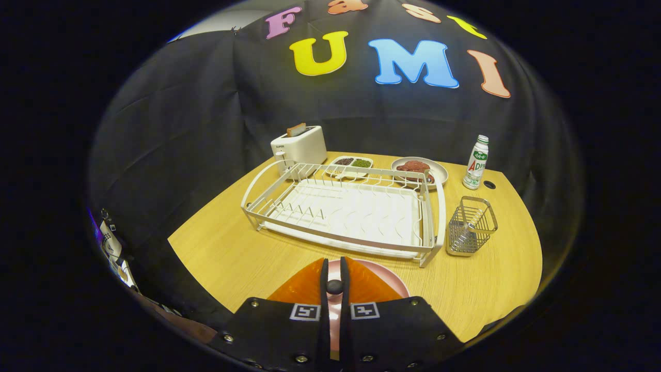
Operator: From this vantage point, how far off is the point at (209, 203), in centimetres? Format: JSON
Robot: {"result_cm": 52.9}
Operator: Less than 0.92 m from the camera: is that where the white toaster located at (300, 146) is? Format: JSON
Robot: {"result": true}
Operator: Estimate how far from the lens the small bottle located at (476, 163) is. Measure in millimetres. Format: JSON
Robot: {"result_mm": 365}
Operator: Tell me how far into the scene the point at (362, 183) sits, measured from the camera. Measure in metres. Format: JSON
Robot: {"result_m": 0.473}
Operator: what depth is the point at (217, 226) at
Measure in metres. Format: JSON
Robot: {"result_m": 0.405}
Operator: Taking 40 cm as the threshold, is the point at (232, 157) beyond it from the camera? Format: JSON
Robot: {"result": true}
